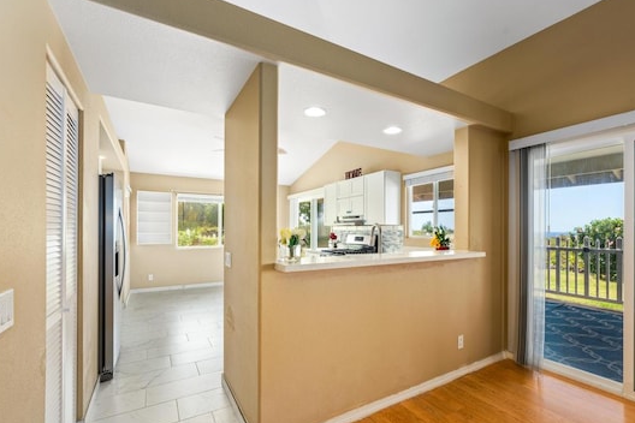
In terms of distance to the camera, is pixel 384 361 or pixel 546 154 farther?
pixel 546 154

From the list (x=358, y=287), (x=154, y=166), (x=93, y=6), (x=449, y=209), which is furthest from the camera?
(x=154, y=166)

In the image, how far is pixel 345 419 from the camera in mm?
2107

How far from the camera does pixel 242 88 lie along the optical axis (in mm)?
2173

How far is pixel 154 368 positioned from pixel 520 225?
3800mm

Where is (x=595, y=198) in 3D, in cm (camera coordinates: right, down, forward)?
(274, -12, 291)

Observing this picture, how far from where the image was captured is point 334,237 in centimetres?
414

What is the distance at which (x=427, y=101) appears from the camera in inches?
96.9

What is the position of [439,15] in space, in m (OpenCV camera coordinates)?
(1.20, -1.92, 3.05)

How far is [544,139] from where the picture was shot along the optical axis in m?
2.73

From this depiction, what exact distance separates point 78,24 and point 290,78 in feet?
3.54

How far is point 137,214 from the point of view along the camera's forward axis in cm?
654

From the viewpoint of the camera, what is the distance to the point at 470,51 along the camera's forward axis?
3.40 metres

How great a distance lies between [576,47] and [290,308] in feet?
10.7

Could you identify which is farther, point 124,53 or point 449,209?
point 449,209

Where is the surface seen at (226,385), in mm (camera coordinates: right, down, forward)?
(-754, 1461, 2575)

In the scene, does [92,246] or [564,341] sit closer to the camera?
[92,246]

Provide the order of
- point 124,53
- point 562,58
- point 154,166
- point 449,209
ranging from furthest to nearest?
point 154,166
point 449,209
point 562,58
point 124,53

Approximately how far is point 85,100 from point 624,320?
4.40m

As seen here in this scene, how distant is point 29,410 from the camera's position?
3.88ft

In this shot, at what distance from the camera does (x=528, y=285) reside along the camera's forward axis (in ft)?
9.25

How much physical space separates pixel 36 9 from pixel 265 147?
1.08 meters

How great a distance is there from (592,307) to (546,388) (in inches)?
83.5
